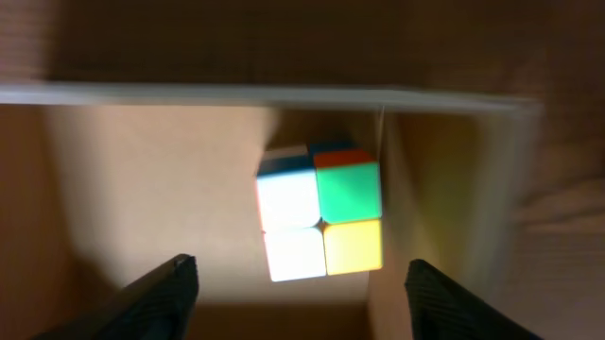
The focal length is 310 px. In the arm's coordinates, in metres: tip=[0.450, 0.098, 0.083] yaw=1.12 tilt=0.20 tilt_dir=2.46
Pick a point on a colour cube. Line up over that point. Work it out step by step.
Colour cube: pixel (318, 179)
Going straight down, the gripper lands at: (295, 230)
Offset right in the picture ≈ 0.009 m
Offset up in the picture ≈ 0.022 m
Picture right, in the arm's axes = (cos(yaw), sin(yaw)) = (cos(1.12), sin(1.12)) = (0.436, 0.900)
Picture up, in the arm's axes = (-sin(yaw), cos(yaw)) = (-0.900, 0.436)
Move = offset right · picture right + offset up · picture up = 0.009 · (0.436, 0.900) + 0.022 · (-0.900, 0.436) = (-0.016, 0.018) m
Target = tip + move = (0.450, 0.098) + (-0.016, 0.018) = (0.434, 0.116) m
Distance to move = √((-0.016)² + 0.018²) = 0.024 m
Already lined up (within 0.02 m)? 0.024 ≥ 0.02, so no
